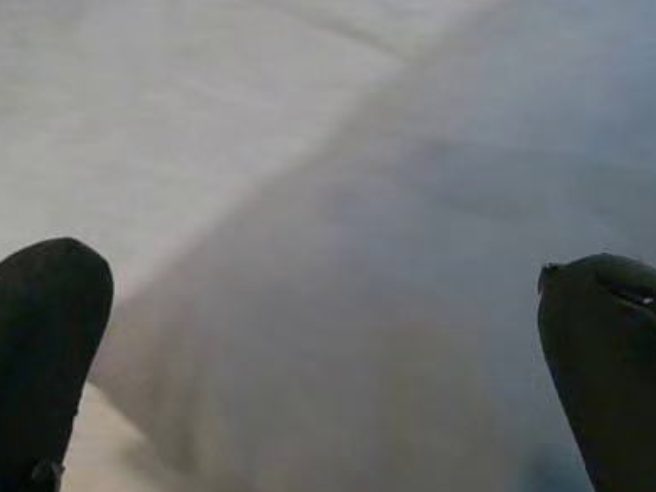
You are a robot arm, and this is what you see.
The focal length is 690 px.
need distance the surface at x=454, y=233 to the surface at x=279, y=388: From the surface at x=454, y=233 to the surface at x=279, y=388 it is 5.9 centimetres.
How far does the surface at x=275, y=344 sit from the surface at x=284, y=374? Measured in 3D, the distance from the surface at x=284, y=374 to the surface at x=275, y=344 is 0.9 centimetres.
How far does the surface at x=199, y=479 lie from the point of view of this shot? The surface at x=199, y=479 sits 18.4 centimetres from the camera.
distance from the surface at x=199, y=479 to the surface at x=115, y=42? The distance separating the surface at x=199, y=479 and the surface at x=115, y=42 is roughly 53.3 centimetres.
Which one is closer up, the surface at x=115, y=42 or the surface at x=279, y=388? The surface at x=115, y=42 and the surface at x=279, y=388 differ in depth, and the closer of them is the surface at x=279, y=388.
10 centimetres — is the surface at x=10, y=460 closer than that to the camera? Yes.
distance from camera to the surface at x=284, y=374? The camera's distance to the surface at x=284, y=374 comes out to 17.7 centimetres.
